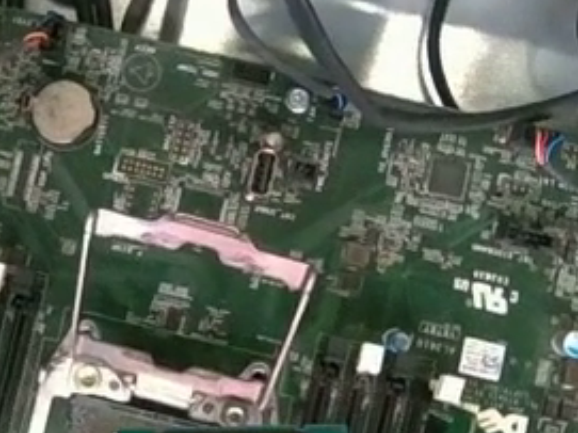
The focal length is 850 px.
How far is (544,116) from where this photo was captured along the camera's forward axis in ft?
0.88

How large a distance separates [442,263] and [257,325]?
61 millimetres

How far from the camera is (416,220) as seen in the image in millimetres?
274

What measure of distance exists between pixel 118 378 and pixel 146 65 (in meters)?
0.10

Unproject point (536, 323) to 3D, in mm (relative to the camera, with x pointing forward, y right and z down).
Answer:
(275, 76, 33)

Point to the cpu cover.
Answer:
(186,235)

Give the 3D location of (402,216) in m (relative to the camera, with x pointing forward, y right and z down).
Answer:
(0.273, 0.035, 0.000)

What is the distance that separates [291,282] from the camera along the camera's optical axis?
264mm

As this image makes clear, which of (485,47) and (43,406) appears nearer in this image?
(43,406)

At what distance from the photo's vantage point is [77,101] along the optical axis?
10.19 inches

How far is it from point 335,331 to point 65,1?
14.3cm

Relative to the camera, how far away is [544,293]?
0.905ft

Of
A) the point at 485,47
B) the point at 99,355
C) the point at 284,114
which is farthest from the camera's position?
the point at 485,47

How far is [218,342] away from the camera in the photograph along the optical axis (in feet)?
0.87

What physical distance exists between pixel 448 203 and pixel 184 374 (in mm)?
99

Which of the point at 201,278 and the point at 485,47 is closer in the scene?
the point at 201,278

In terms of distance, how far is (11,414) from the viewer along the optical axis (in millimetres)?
255

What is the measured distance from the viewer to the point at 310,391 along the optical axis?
0.26 m
